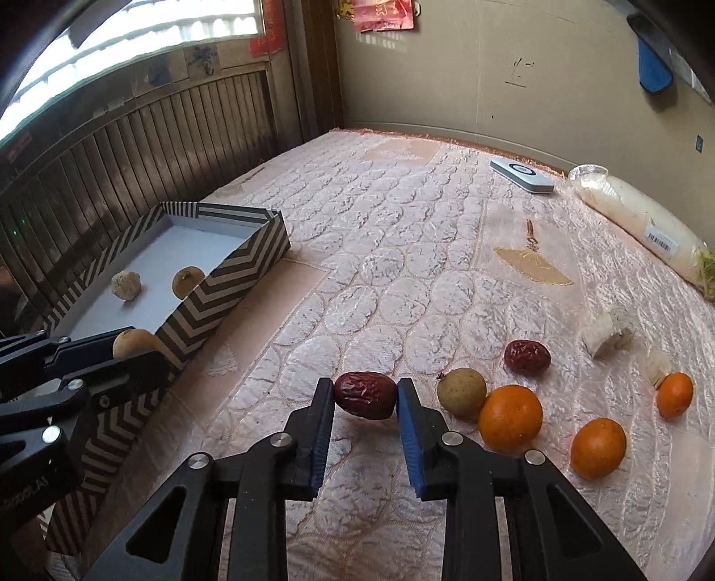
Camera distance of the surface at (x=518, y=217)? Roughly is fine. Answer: 10 in
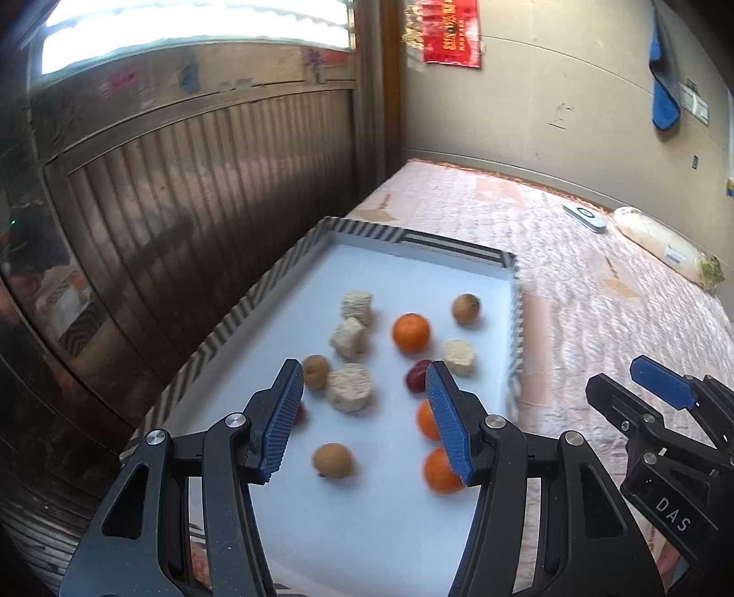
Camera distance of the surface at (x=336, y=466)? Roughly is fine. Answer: 6 in
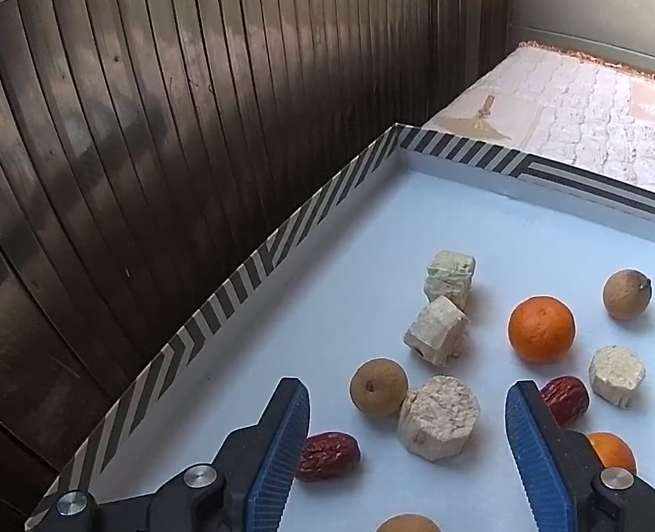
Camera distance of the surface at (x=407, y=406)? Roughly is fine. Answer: 7 in
